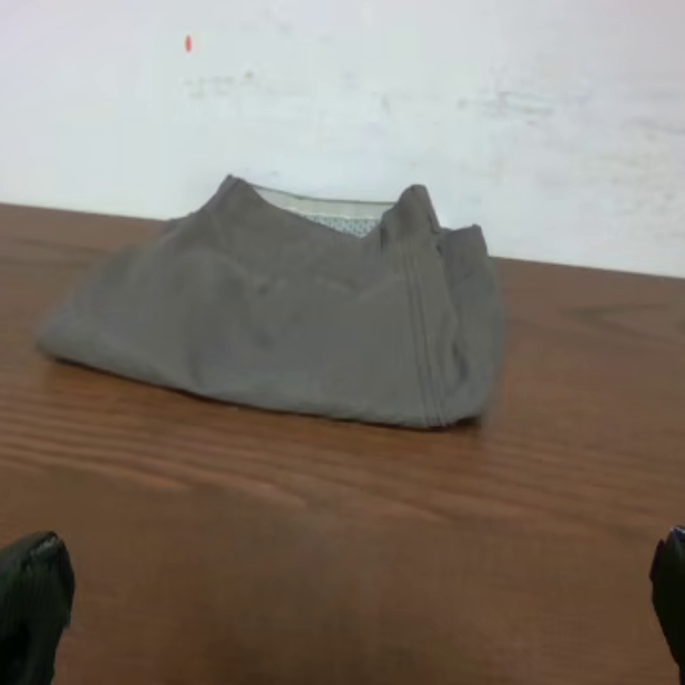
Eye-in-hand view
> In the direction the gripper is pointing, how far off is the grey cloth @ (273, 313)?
33.7 cm.
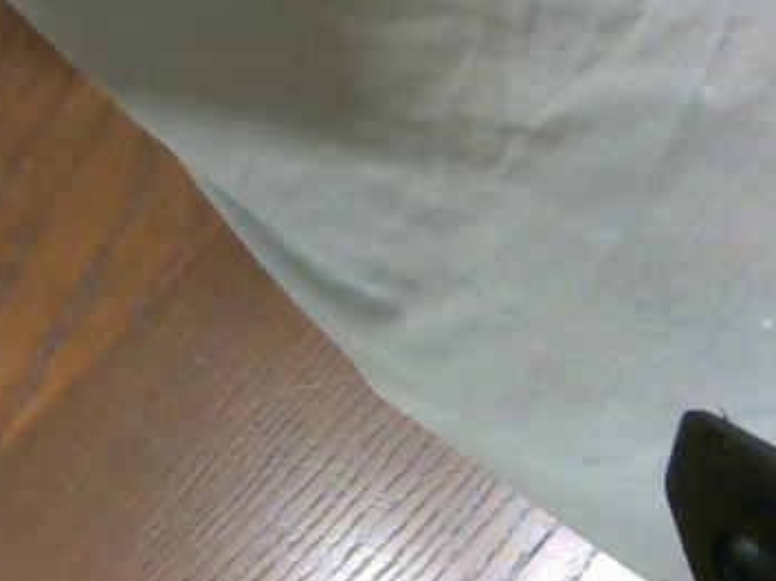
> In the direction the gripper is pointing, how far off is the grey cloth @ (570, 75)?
11.2 cm.
